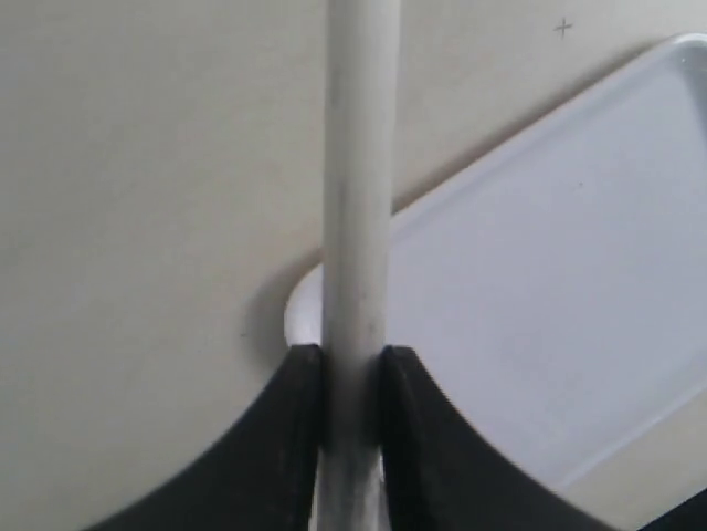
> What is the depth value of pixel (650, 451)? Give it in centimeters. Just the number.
33.7
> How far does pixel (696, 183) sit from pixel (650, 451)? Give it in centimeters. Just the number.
16.6
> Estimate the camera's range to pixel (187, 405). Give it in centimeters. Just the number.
26.0
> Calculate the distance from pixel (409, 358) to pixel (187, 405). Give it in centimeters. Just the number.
18.4
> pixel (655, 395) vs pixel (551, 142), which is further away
pixel (655, 395)
